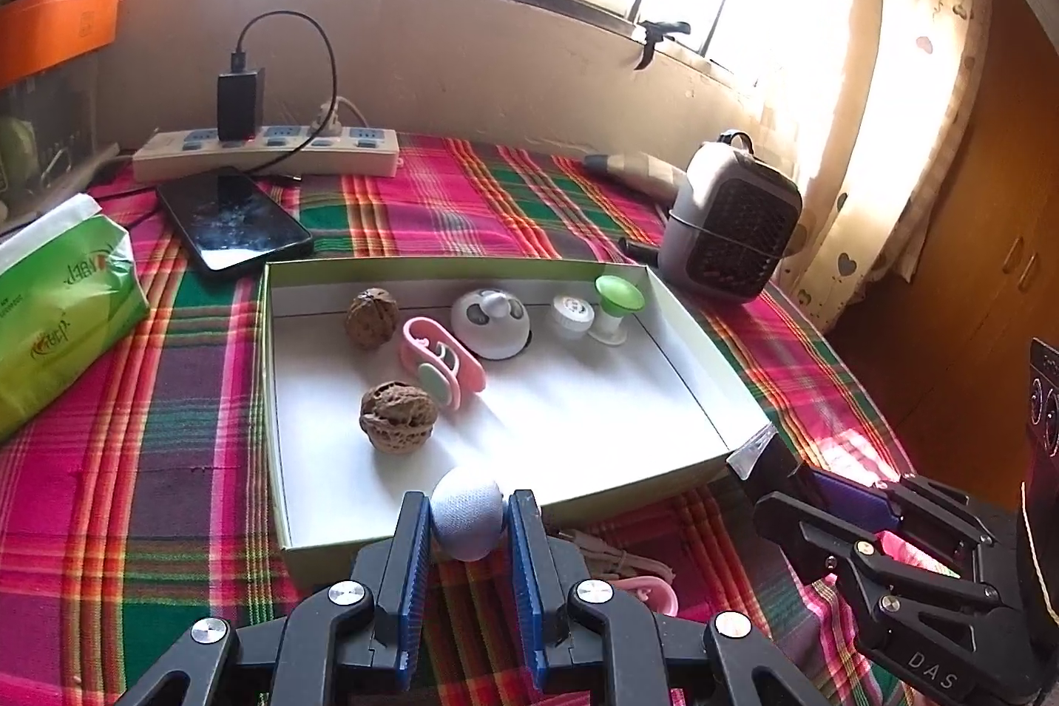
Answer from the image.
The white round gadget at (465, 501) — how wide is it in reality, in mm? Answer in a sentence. From the image, the width of the white round gadget at (465, 501) is estimated at 18 millimetres.
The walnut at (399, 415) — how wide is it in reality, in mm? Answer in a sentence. From the image, the width of the walnut at (399, 415) is estimated at 30 millimetres.
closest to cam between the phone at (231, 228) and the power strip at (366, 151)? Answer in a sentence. The nearer to the camera, of the phone at (231, 228) and the power strip at (366, 151), is the phone.
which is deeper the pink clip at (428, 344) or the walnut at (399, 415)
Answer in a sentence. Between the walnut at (399, 415) and the pink clip at (428, 344), the one that lies farther from the camera is the pink clip.
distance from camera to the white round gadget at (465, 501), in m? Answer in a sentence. The camera sees the white round gadget at (465, 501) at a depth of 0.111 metres.
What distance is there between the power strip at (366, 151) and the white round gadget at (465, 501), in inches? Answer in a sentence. The power strip at (366, 151) and the white round gadget at (465, 501) sit about 13.7 inches from each other.
